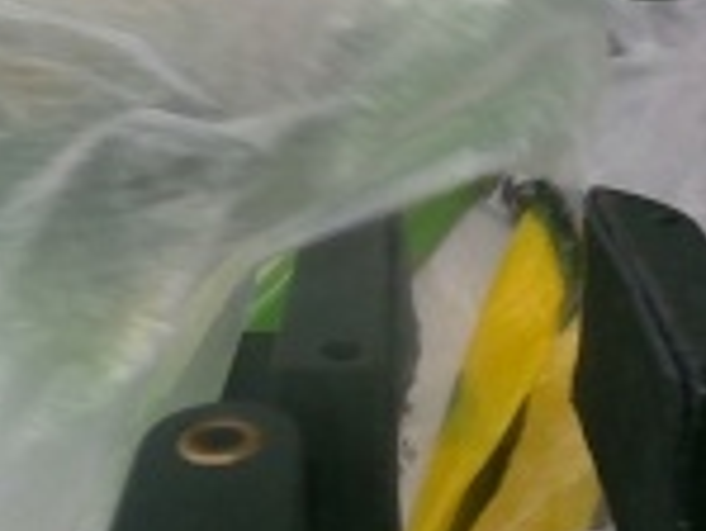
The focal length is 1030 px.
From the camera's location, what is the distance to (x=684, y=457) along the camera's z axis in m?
0.073

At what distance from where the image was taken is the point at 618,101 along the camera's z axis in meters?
0.215

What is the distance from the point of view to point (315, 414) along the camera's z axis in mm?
76

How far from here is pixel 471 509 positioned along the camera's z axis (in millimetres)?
133

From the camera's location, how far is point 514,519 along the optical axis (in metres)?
0.135

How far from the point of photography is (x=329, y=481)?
75 mm
